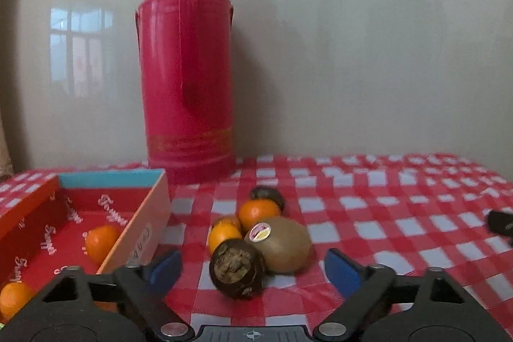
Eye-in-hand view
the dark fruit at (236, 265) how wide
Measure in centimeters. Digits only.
4.3
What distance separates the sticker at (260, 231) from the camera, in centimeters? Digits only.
21.7
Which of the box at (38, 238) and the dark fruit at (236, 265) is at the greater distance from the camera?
box
